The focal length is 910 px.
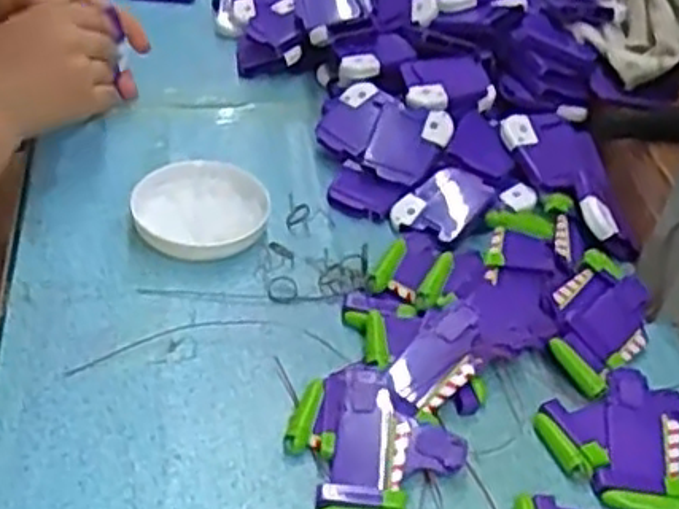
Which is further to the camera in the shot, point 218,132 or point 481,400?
point 218,132

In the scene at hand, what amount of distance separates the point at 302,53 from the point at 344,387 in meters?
0.36

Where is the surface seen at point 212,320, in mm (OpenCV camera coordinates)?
(-77, 40, 545)

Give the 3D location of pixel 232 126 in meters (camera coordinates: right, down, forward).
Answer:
(-0.085, -0.101, 0.722)

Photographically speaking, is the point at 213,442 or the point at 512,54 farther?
the point at 512,54

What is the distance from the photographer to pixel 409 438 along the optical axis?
475mm

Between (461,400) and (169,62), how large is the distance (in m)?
0.41

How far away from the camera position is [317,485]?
45.9cm

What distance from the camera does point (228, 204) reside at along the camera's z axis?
0.64m

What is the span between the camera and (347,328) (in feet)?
1.82

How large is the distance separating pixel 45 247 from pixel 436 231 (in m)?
0.26

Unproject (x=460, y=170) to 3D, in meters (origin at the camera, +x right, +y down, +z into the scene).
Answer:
(0.083, -0.057, 0.652)

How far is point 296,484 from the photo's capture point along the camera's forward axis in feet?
1.52

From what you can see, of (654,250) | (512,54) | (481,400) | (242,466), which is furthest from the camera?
(512,54)

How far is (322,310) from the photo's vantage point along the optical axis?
0.56m

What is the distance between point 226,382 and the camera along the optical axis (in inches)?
20.13

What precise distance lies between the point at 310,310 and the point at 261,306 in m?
0.03

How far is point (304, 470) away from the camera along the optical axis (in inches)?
18.49

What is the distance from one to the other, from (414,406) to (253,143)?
280mm

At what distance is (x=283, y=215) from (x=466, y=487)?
0.23 m

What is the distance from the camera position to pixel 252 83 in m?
0.77

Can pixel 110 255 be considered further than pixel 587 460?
Yes

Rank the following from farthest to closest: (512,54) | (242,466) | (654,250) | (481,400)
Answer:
1. (512,54)
2. (654,250)
3. (481,400)
4. (242,466)
